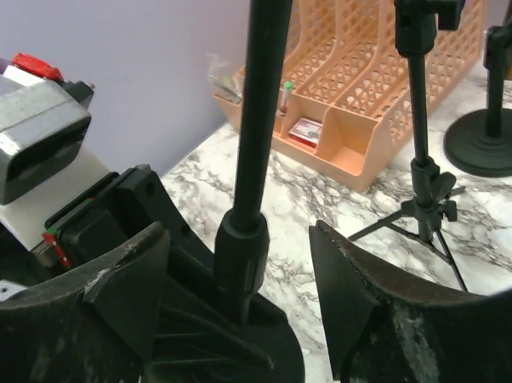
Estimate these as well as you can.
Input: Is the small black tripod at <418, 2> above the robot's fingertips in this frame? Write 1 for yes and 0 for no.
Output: 1
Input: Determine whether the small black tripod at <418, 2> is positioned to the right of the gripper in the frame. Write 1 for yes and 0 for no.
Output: 1
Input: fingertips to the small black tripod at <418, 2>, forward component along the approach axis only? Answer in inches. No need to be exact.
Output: 4 inches
